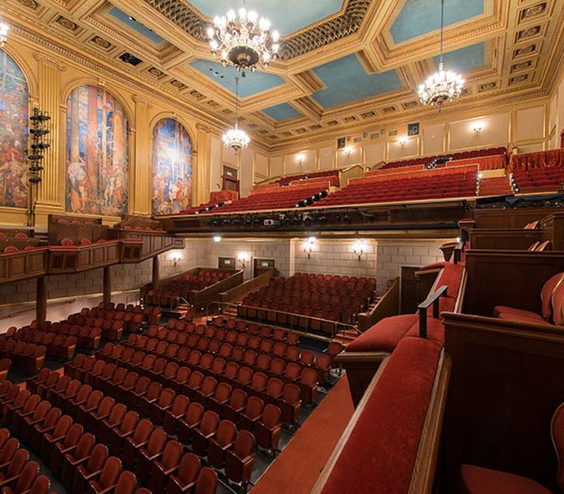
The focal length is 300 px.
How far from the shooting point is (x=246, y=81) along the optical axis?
9656 millimetres

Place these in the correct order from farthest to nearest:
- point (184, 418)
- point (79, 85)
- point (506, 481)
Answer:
point (79, 85) > point (184, 418) > point (506, 481)

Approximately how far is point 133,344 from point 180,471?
3.45 meters

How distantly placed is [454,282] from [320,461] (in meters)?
2.19

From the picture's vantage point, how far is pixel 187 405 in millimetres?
3430

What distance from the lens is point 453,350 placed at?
115 centimetres

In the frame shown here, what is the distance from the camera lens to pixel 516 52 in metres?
7.73

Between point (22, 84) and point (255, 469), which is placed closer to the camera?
point (255, 469)

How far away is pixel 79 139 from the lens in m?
8.04

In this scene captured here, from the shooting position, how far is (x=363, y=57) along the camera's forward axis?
322 inches

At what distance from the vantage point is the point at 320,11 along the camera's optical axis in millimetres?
7004

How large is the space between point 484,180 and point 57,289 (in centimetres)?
1061

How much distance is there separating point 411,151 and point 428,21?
4.73 meters

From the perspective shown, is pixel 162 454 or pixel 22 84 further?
pixel 22 84

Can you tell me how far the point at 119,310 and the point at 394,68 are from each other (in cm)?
984

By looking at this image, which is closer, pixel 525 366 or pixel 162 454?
pixel 525 366

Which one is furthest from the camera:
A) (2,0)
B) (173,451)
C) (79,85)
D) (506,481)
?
(79,85)

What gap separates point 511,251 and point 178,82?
34.6 feet

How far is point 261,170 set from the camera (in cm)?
1434

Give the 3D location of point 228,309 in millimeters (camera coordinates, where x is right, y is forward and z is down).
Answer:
(-1488, 8391, 1751)

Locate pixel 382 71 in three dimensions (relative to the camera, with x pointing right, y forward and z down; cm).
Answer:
(287, 855, -501)

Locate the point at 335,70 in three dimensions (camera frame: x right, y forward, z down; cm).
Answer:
(160, 901, -531)

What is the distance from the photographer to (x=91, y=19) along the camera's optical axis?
7.02 metres
